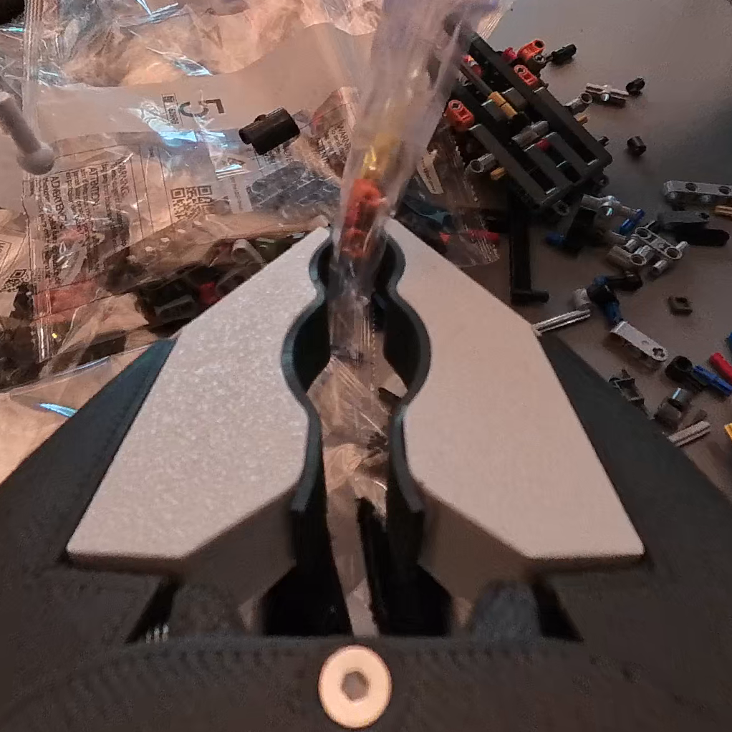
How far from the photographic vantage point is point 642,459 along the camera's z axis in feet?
0.252

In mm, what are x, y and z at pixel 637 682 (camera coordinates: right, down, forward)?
(23, 26, 54)

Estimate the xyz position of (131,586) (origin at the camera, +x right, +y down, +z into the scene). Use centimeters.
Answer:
(-2.5, 2.2, 6.4)

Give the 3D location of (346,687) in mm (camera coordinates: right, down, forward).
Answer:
(-2, 28, 56)

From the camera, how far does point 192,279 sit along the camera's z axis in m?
0.224

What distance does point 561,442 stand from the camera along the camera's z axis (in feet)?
0.259

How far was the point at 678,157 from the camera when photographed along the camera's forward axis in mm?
303

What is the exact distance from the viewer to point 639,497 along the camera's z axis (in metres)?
0.073

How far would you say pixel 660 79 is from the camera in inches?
13.27

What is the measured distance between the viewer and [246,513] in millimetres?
70

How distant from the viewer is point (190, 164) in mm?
234

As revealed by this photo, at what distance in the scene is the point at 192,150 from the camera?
0.784 feet
